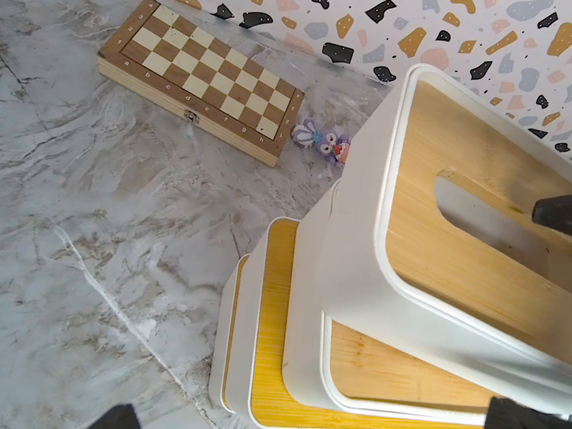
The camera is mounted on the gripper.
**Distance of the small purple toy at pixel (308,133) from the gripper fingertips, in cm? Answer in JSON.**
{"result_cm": 44.8}

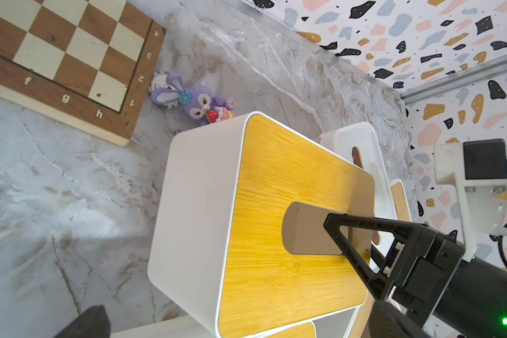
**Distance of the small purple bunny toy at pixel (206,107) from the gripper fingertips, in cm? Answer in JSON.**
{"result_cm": 23.1}

